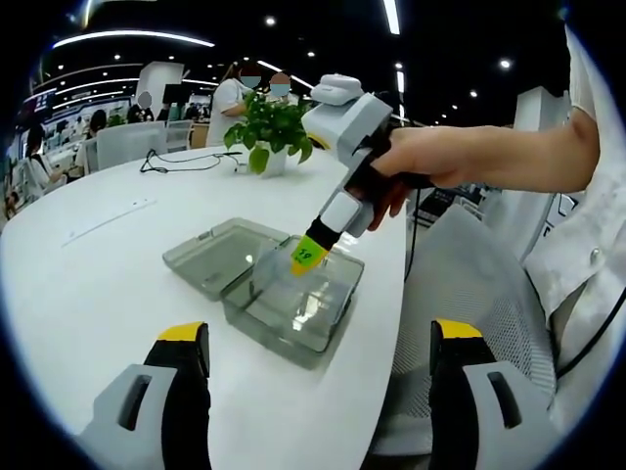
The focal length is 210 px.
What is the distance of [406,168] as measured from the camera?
0.152m

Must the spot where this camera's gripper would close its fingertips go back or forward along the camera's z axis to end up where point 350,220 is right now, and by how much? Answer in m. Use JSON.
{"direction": "forward", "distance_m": 0.046}

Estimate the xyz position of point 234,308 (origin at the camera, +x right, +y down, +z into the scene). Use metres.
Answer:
(-0.078, 0.070, 0.173)

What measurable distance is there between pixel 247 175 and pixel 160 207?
36.2 cm

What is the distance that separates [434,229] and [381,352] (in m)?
0.296

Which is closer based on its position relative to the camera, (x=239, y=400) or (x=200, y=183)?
(x=239, y=400)

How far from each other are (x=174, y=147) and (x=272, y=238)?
115.13 inches

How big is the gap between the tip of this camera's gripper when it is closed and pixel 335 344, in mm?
116

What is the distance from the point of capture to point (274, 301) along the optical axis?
245 mm

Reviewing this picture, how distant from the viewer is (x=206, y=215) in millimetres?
388

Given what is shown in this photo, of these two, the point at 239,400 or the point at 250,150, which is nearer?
the point at 239,400

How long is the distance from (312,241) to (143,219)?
38.4 centimetres

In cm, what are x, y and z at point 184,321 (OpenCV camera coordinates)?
(-14.9, 9.8, 18.0)

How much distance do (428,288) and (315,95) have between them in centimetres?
31.2

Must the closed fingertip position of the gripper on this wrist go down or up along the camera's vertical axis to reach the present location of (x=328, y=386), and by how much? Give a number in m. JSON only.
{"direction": "down", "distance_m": 0.090}

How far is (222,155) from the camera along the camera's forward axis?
91.0 cm

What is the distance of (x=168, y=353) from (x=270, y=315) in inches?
6.87

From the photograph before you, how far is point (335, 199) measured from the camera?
16.0 centimetres

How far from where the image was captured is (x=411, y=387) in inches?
6.33

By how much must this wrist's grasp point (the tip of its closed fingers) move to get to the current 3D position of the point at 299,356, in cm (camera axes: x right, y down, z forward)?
(-2.2, 6.9, 7.0)

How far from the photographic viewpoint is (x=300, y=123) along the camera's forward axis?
0.616 m

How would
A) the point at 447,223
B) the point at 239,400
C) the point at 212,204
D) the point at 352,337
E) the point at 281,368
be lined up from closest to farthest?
the point at 239,400
the point at 281,368
the point at 352,337
the point at 447,223
the point at 212,204

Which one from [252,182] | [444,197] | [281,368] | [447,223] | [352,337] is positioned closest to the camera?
[281,368]

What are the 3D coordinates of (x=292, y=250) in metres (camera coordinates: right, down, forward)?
(-0.037, 0.024, 0.309)

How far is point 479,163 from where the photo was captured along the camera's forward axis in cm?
13.2

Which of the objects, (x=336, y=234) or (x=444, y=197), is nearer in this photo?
(x=336, y=234)

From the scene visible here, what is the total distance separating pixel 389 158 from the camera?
5.85 inches
